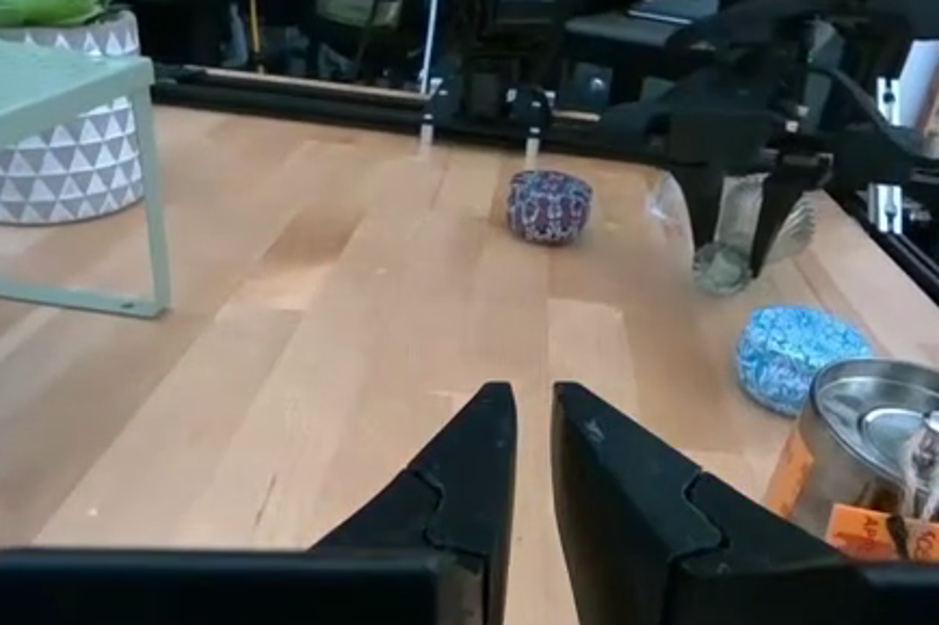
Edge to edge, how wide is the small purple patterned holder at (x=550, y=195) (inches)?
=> Approx. 2.3 in.
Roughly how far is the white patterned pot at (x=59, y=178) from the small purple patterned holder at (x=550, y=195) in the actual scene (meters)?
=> Approx. 0.336 m.
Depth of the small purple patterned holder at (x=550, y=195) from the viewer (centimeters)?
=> Approx. 51.0 cm.
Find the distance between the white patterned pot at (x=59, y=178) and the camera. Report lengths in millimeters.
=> Approx. 465 mm.
